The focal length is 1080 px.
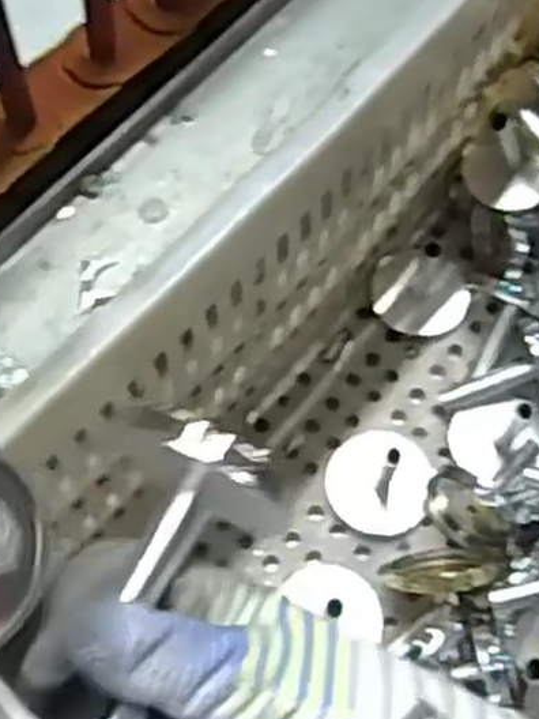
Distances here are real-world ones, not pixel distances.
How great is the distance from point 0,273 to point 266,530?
23.5 centimetres

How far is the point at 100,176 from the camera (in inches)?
23.40

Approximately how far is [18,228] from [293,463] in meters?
0.239

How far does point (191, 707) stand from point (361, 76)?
0.968 feet

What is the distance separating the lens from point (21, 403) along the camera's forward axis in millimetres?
438

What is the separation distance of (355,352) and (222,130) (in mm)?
195

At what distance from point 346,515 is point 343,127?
285 millimetres

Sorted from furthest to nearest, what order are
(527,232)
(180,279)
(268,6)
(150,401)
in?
(527,232)
(268,6)
(150,401)
(180,279)

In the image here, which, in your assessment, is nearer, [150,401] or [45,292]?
[150,401]

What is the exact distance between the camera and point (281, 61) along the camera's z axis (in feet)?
2.053

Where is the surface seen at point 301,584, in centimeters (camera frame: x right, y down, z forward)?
(2.0, 13.7, 66.9)

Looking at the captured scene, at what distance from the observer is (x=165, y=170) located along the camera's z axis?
601 mm

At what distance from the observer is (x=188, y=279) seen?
18.00 inches

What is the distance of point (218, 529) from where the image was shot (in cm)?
69.1

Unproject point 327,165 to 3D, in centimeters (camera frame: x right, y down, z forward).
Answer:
(2.7, -9.0, 49.5)

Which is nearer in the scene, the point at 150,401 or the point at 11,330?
the point at 150,401

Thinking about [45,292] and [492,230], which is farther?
[492,230]

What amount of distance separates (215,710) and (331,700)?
34mm

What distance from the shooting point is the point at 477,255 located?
0.751 meters

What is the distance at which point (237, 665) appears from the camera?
318mm

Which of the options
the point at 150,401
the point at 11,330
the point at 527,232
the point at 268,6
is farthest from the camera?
the point at 527,232

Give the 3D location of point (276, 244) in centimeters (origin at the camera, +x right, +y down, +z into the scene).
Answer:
(0.4, -5.4, 50.9)

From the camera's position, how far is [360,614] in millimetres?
664
